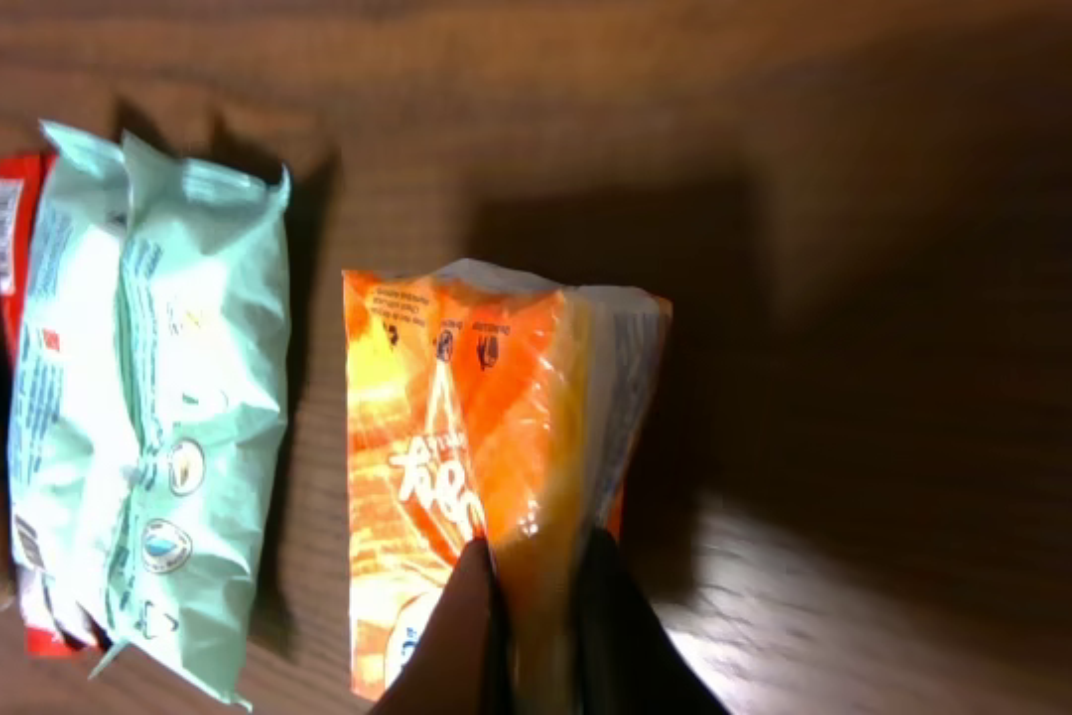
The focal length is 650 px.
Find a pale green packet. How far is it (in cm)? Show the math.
Location: (163, 567)
Edge pixels: (148, 653), (215, 165)
Apparent span = sqrt((215 - 148)^2 + (653 - 165)^2) = 493 px
Physical span ≈ 11.2 cm
Depth = focal length * physical span / apparent span = 650 * 11.2 / 493 = 14.8 cm
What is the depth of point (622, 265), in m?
0.11
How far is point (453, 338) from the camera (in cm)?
8.9
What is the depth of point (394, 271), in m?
0.13
